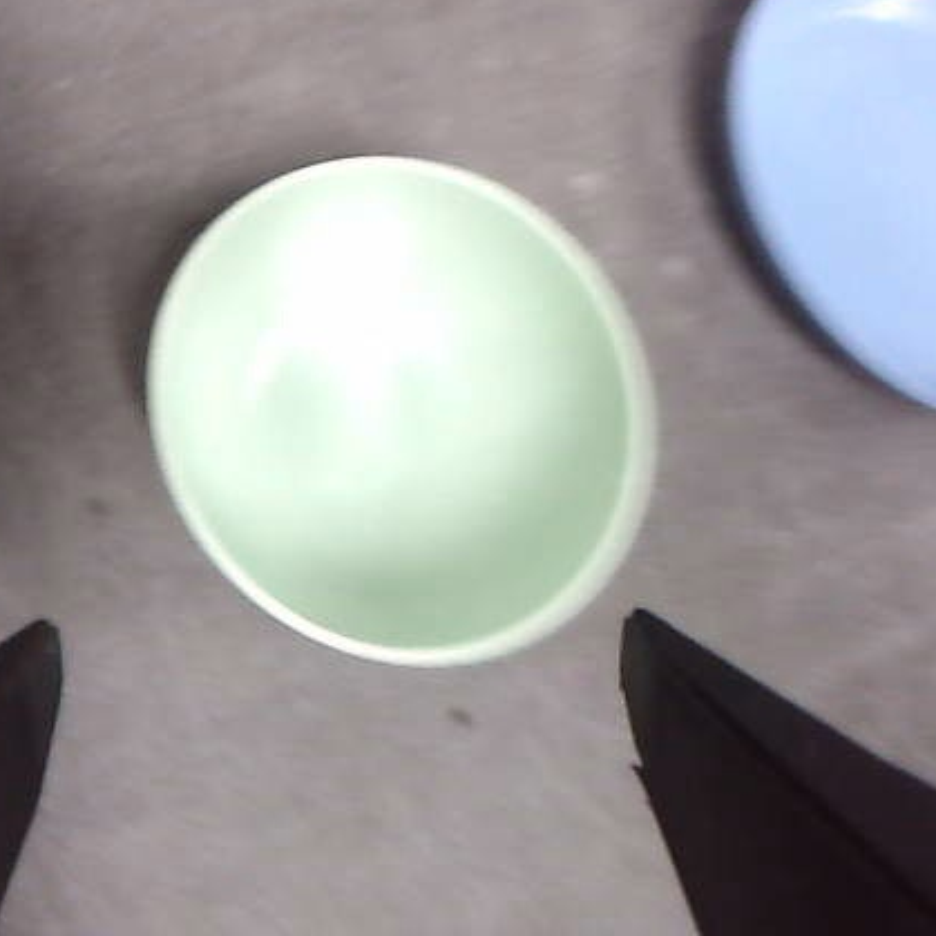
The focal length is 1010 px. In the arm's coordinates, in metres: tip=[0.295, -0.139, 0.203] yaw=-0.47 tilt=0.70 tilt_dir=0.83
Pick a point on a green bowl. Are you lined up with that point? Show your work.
Green bowl: at (400, 407)
Spot straight below the gripper: (214, 694)
Offset right in the image: about 0.054 m
Offset up in the image: about 0.085 m
Image right, in the arm's axes = (cos(yaw), sin(yaw)) = (cos(-0.47), sin(-0.47)) = (0.892, -0.453)
Image up, in the arm's axes = (-sin(yaw), cos(yaw)) = (0.453, 0.892)
Move = offset right * image right + offset up * image up = 0.054 * (0.892, -0.453) + 0.085 * (0.453, 0.892) = (0.087, 0.051) m
Goal = tip + move = (0.295, -0.139) + (0.087, 0.051) = (0.382, -0.088) m
Length of the move = sqrt(0.087^2 + 0.051^2) = 0.101 m
Lined up (within 0.02 m)? 0.101 >= 0.02, so no
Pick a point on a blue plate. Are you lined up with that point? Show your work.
Blue plate: at (910, 166)
Spot straight below the gripper: (214, 694)
Offset right in the image: about 0.264 m
Offset up in the image: about 0.197 m
Image right, in the arm's axes = (cos(yaw), sin(yaw)) = (cos(-0.47), sin(-0.47)) = (0.892, -0.453)
Image up, in the arm's axes = (-sin(yaw), cos(yaw)) = (0.453, 0.892)
Move = offset right * image right + offset up * image up = 0.264 * (0.892, -0.453) + 0.197 * (0.453, 0.892) = (0.325, 0.056) m
Goal = tip + move = (0.295, -0.139) + (0.325, 0.056) = (0.620, -0.083) m
Length of the move = sqrt(0.325^2 + 0.056^2) = 0.330 m
Lined up (within 0.02 m)? 0.330 >= 0.02, so no
